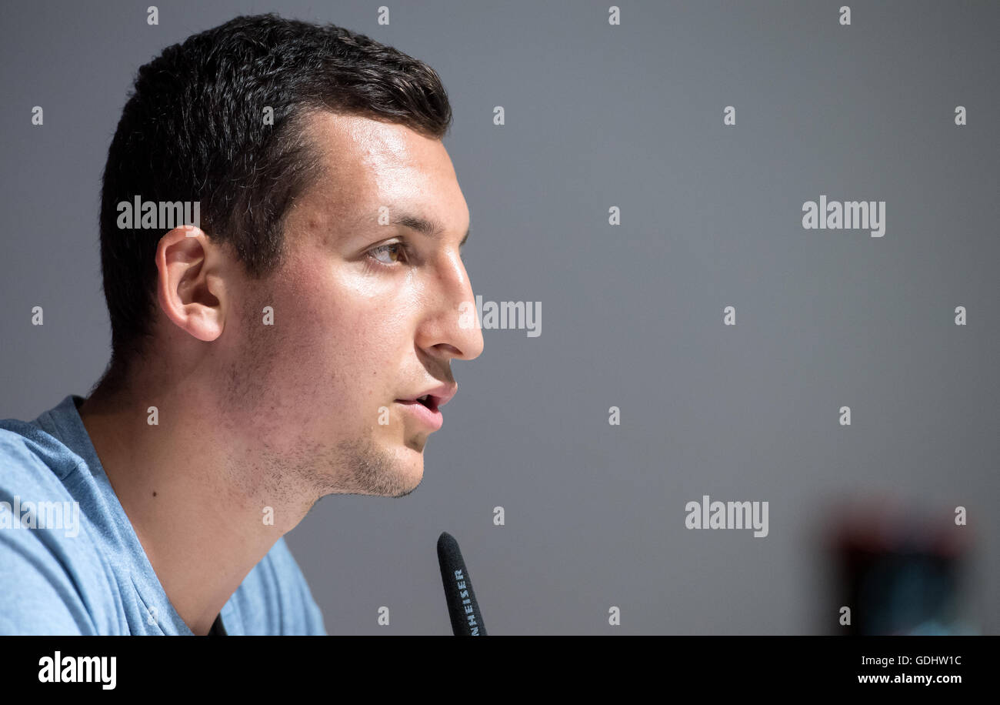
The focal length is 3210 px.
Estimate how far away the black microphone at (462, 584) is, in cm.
152.8
